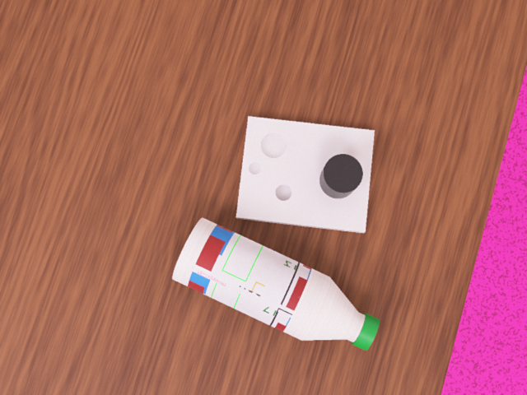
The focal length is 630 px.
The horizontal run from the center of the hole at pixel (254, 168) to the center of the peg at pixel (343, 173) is 0.080 m.
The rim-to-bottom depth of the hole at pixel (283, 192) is 0.008 m.
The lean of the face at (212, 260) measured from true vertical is 88°.
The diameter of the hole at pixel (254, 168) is 0.012 m.
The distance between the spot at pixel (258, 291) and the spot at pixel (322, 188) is 0.122 m.
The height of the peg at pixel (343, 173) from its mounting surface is 0.038 m.
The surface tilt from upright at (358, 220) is 90°.
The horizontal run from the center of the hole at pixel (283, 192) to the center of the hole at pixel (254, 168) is 0.036 m.
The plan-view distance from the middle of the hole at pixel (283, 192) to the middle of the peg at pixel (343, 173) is 0.053 m.
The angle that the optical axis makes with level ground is 82°.
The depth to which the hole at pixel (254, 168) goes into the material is 0.003 m.
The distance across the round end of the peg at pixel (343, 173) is 0.035 m.
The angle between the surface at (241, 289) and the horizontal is 24°.
